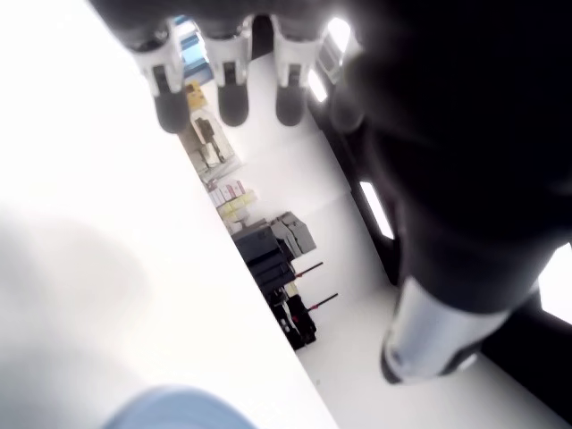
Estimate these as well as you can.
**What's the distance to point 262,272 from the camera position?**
around 3.64 m

